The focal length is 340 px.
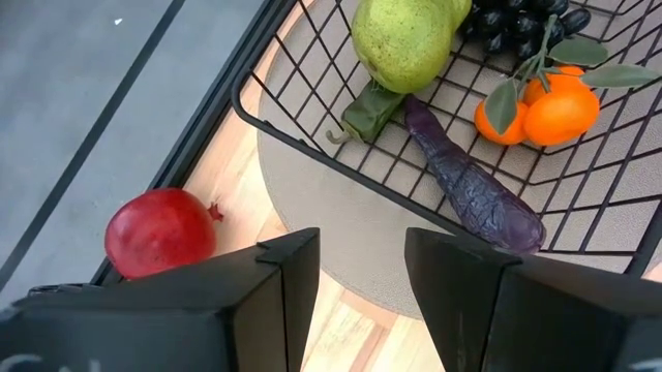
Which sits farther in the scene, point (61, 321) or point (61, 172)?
point (61, 172)

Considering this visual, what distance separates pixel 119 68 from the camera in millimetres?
1574

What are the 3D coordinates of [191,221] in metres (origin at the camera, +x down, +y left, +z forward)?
(0.027, 0.113, 0.266)

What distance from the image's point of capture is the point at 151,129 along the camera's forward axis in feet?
4.63

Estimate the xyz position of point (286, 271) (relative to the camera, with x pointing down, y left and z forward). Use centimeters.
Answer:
(1.6, 0.9, 6.4)

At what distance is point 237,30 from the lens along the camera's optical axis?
1.50 metres

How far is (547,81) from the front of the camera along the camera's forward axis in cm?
25.1

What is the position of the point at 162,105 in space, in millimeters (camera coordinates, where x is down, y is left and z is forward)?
(-354, 741, 1441)

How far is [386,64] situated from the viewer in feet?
0.81

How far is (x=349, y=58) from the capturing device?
343 millimetres

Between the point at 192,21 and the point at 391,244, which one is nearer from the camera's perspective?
the point at 391,244

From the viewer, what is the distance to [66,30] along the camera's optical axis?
174.7 cm

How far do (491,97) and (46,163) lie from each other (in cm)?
184.7

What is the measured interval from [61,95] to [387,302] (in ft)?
6.46

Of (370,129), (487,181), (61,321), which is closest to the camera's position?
(61,321)

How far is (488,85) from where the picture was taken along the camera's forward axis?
0.31 meters

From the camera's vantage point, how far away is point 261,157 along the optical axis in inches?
13.37

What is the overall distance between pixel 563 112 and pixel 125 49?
1910mm

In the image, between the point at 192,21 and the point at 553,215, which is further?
the point at 192,21

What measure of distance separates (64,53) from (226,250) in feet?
6.62

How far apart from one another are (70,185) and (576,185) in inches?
68.02

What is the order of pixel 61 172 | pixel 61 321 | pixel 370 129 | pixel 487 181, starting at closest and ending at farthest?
1. pixel 61 321
2. pixel 487 181
3. pixel 370 129
4. pixel 61 172

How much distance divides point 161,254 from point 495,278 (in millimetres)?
247
